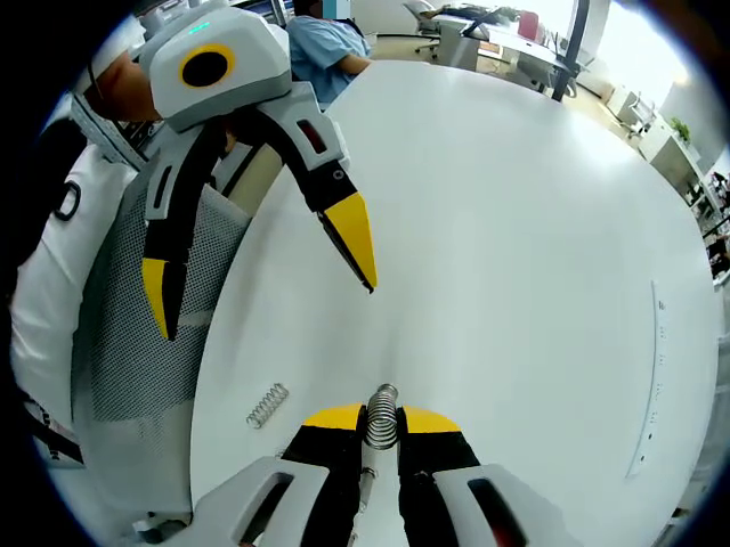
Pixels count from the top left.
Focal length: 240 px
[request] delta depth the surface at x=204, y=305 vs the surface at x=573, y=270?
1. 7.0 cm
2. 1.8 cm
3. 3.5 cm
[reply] 3
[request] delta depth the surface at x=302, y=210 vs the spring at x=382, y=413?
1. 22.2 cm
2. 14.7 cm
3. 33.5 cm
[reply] 2
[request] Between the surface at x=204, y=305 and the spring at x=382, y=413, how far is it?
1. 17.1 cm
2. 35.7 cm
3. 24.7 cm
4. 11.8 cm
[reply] 3
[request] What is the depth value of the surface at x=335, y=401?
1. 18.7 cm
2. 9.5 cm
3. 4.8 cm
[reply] 1
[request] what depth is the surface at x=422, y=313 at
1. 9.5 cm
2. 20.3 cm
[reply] 2
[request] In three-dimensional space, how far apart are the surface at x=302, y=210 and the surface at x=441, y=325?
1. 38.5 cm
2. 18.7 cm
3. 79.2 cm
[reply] 2
